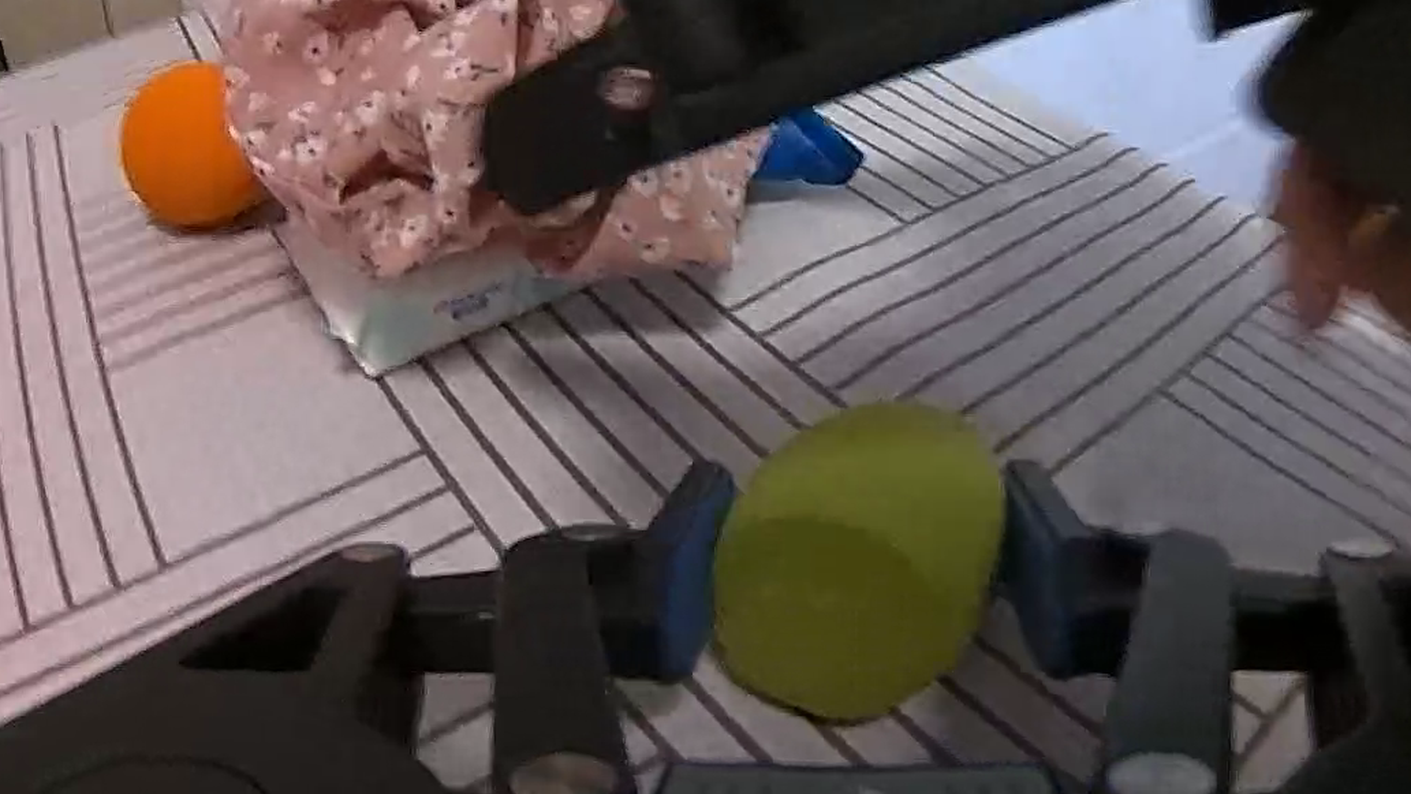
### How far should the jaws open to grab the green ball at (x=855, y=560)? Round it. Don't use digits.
Four centimetres

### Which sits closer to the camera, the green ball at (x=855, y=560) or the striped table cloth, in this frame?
The green ball

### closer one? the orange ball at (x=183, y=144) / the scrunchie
The scrunchie

